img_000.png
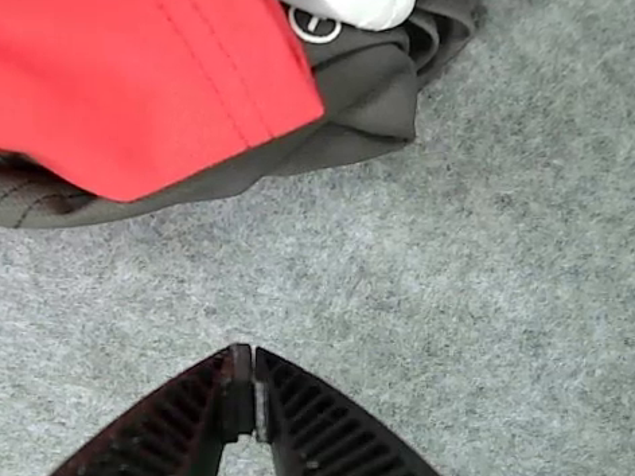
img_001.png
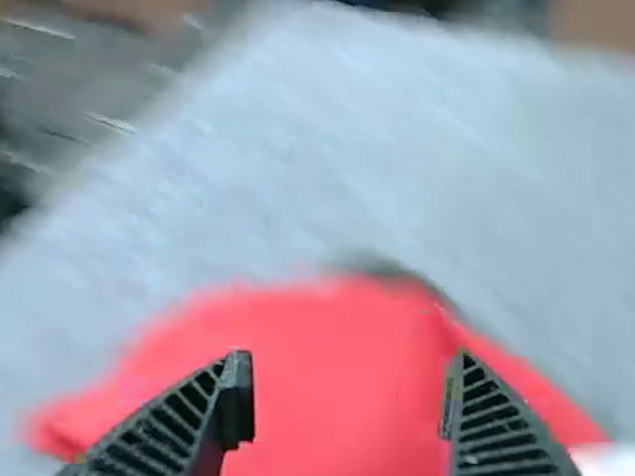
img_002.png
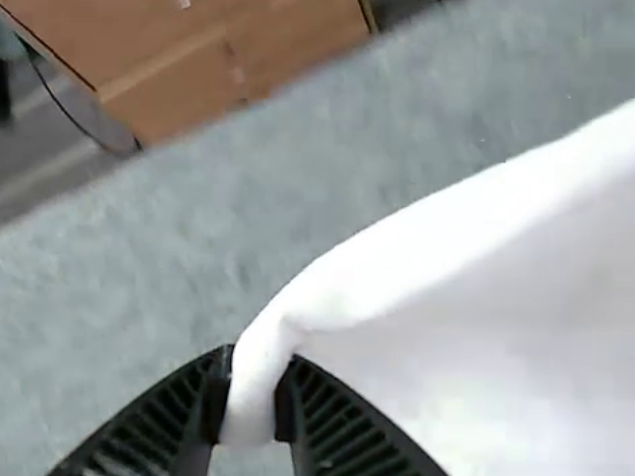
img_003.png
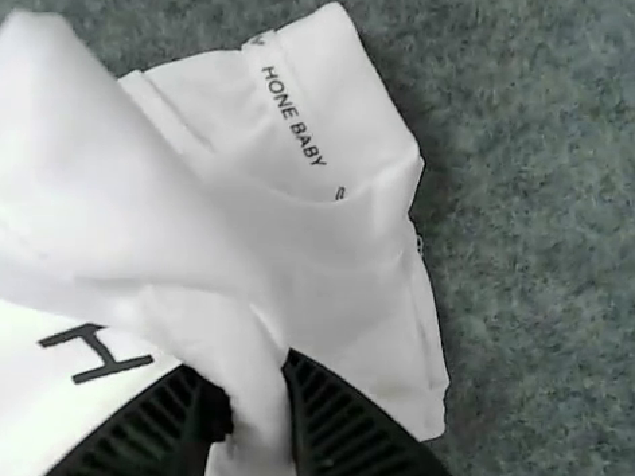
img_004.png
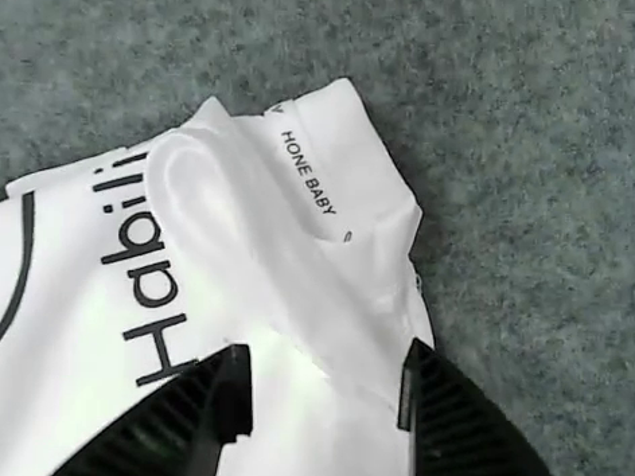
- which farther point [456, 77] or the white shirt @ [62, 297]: point [456, 77]
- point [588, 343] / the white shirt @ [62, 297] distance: 7 inches
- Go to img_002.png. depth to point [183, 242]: 11 inches
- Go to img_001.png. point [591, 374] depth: 11 inches
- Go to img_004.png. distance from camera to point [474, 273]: 9 inches
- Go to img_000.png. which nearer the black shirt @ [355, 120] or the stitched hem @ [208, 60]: the stitched hem
